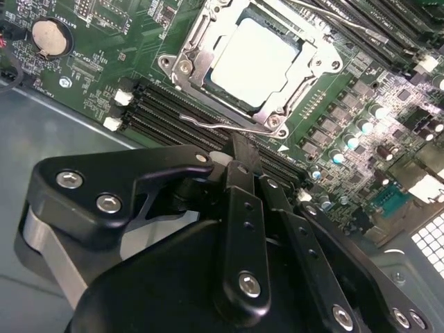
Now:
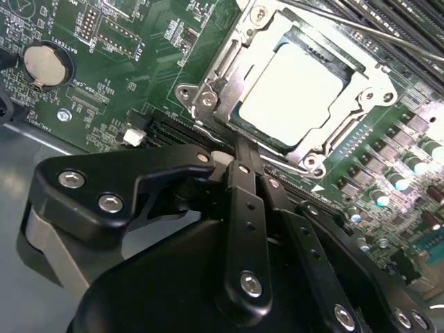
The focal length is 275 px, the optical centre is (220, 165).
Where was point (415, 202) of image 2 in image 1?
[368, 161]
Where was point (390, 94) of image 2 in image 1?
[337, 63]
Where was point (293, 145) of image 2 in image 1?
[258, 106]
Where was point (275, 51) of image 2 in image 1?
[237, 24]
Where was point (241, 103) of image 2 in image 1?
[212, 69]
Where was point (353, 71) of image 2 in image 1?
[303, 41]
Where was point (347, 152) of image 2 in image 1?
[306, 115]
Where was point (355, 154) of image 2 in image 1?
[312, 116]
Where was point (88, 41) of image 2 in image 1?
[85, 18]
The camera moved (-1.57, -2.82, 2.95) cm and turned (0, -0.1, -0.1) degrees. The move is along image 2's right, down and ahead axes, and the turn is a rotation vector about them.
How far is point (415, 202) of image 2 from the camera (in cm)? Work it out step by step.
Match in image 1: (368, 161)
Lens distortion: small
Corrected for the turn = (368, 161) rotated by (0, 0.1, 0.1) degrees = (369, 161)
Shift in x = 369 - 415 = -46 px
Pixels from centre = 369 - 220 = 149 px
Depth = (focal length × move right - pixels from centre × move ahead) / shift = (275 × (-1.57) - 149 × 2.95) / (-46) = (-431.75 - 439.55) / (-46) = -871.3 / (-46) = 18.9 cm
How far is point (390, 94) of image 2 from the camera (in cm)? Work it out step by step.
Match in image 1: (337, 63)
Lens distortion: small
Corrected for the turn = (337, 63) rotated by (0, 0.1, 0.1) degrees = (338, 63)
Shift in x = 338 - 390 = -52 px
Pixels from centre = 338 - 220 = 118 px
Depth = (focal length × move right - pixels from centre × move ahead) / shift = (275 × (-1.57) - 118 × 2.95) / (-52) = (-431.75 - 348.1) / (-52) = -779.85 / (-52) = 15.0 cm
